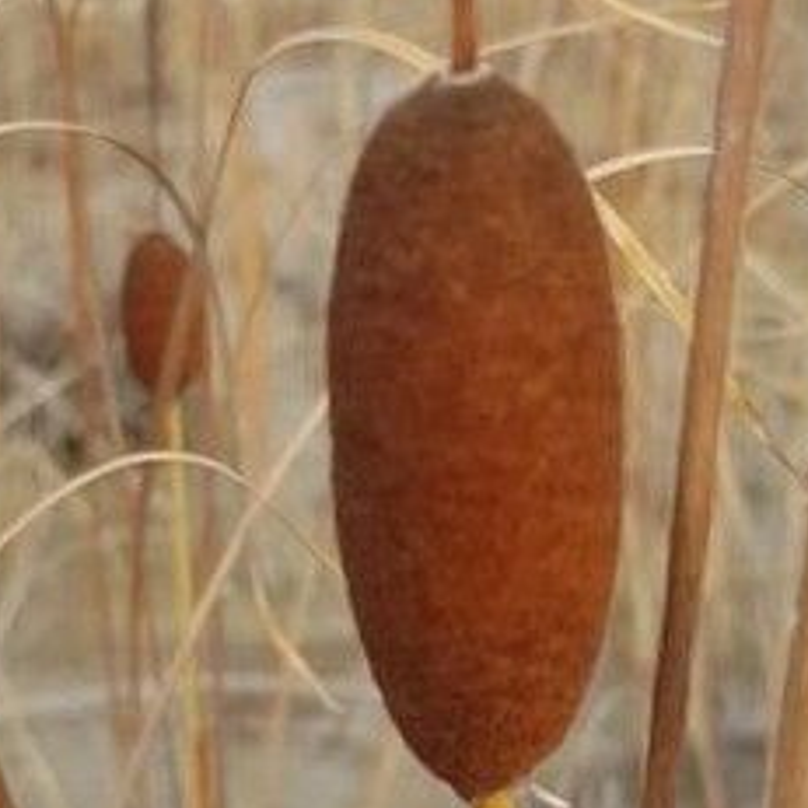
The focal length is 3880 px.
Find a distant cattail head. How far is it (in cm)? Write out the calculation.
Pixel: (162, 316)
Edges: (155, 232), (169, 397)
Apparent size = sqrt((169 - 155)^2 + (397 - 232)^2) = 166 px
Real size: about 5.5 cm
Depth = focal length * real size / apparent size = 3880 * 5.5 / 166 = 128.6 cm
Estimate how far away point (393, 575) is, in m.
0.715
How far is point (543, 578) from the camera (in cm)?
71.7
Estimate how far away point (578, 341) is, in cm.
71.0
